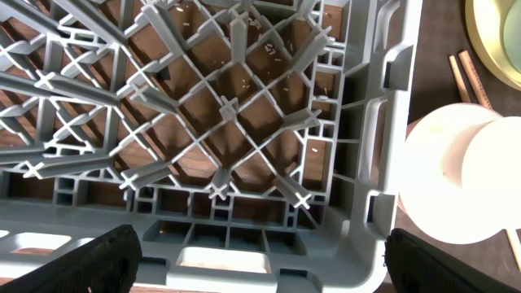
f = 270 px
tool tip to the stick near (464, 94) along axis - 19.1 centimetres
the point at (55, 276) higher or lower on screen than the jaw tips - lower
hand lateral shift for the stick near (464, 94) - 20.4 centimetres to the right
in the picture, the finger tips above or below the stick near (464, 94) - below
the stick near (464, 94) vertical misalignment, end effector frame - 0.4 centimetres up
